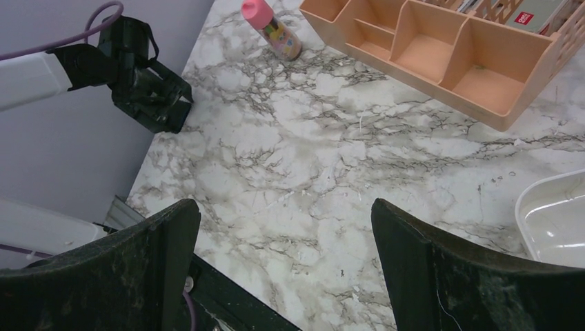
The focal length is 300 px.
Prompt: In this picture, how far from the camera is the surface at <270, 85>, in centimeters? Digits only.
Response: 57.4

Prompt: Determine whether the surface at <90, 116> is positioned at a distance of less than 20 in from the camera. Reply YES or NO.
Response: NO

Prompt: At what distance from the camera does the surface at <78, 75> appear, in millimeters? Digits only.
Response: 426

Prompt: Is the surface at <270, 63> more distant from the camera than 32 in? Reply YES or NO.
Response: NO

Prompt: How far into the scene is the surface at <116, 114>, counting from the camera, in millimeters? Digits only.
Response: 713

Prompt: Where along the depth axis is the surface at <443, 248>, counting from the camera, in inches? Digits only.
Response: 3.3

